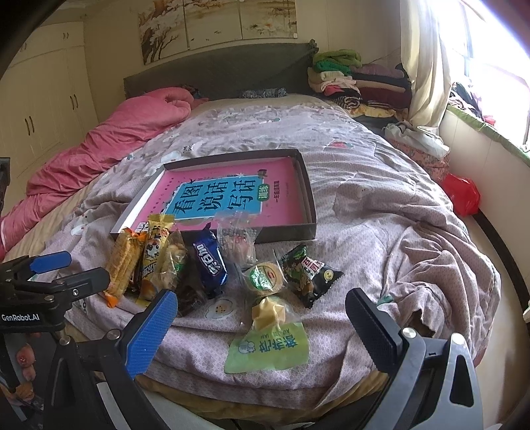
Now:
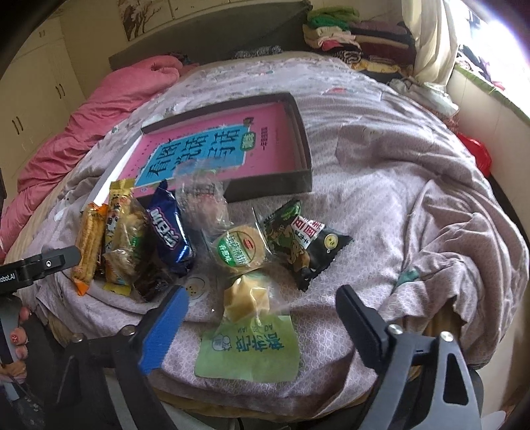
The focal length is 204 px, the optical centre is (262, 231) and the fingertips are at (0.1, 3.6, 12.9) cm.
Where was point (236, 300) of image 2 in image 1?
[262, 313]
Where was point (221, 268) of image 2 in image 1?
[249, 291]
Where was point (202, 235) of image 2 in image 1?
[235, 267]
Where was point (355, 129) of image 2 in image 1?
[350, 187]
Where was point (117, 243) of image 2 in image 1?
[160, 267]
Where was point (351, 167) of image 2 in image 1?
[345, 218]
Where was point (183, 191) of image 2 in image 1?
[224, 233]
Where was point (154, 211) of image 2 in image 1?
[200, 246]
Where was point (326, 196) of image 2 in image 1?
[325, 242]
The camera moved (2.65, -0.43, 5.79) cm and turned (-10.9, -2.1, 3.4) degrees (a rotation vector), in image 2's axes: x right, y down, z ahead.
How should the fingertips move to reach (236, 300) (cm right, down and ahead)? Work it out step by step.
Match in image 1: (262, 313)
Lens distortion: small
With the camera's turn undone = (262, 313) rotated by (10.9, 2.1, -3.4) degrees = (273, 270)
Disparity in x = 273 - 236 = 37 px
Pixels from centre = 273 - 262 = 11 px
Depth = (focal length × move right - pixels from centre × move ahead) / disparity = (204 × 2.65 - 11 × 5.79) / 37 = (540.6 - 63.69) / 37 = 476.91 / 37 = 12.9 cm
Right of the camera ≈ -1.7 cm
Down from the camera ≈ 4.6 cm
Offset = (right, down, depth) - fingertips = (-1.7, 4.6, 12.9) - (0.1, 3.6, 12.9) = (-1.8, 1.0, 0.0) cm
Between the fingers? yes
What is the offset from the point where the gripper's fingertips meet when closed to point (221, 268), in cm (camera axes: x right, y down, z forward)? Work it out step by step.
Match in image 1: (249, 291)
Lens distortion: small
With the camera's turn undone = (249, 291) rotated by (10.9, 2.1, -3.4) degrees = (259, 251)
Disparity in x = 259 - 221 = 38 px
Pixels from centre = 259 - 262 = -3 px
Depth = (focal length × move right - pixels from centre × move ahead) / disparity = (204 × 2.65 - (-3) × 5.79) / 38 = (540.6 - (-17.37)) / 38 = 557.97 / 38 = 14.7 cm
Right of the camera = (x - centre x) × depth / focal length = (221 - 262) × 14.7 / 204 = -3.0 cm
Down from the camera = (y - centre y) × depth / focal length = (268 - 231) × 14.7 / 204 = 2.7 cm
Offset = (right, down, depth) - fingertips = (-3.0, 2.7, 14.7) - (0.1, 3.6, 12.9) = (-3.1, -0.9, 1.8) cm
Between the fingers? no
